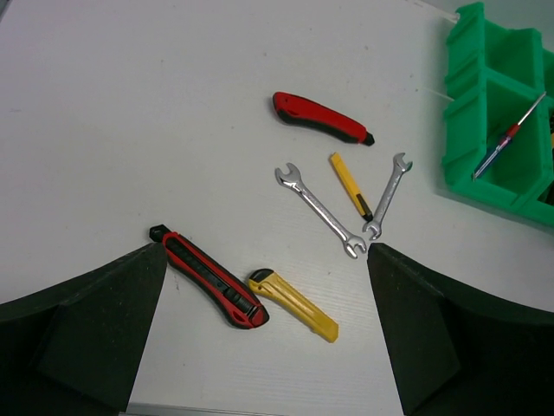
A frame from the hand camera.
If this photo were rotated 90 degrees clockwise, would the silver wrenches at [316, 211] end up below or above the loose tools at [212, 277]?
Below.
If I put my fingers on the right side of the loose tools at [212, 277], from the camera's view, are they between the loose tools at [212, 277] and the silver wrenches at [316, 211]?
Yes.
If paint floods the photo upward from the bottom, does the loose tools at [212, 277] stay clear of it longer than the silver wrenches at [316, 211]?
No.
